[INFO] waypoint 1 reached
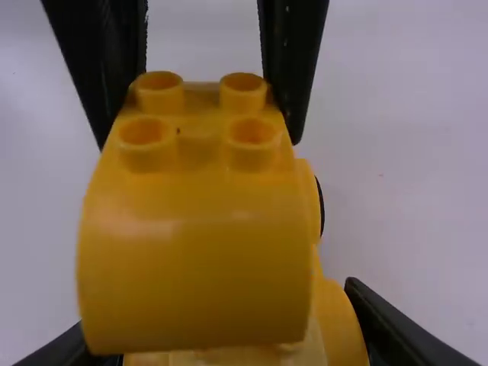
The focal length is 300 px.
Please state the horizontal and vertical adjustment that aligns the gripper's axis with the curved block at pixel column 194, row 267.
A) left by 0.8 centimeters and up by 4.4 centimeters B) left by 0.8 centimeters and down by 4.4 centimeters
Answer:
A)
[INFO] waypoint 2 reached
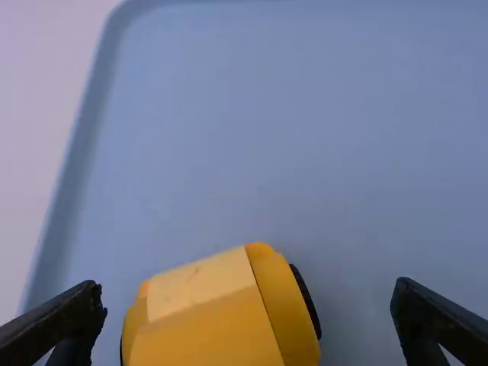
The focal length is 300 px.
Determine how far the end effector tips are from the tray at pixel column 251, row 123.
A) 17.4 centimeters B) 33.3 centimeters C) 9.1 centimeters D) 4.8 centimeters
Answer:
C)
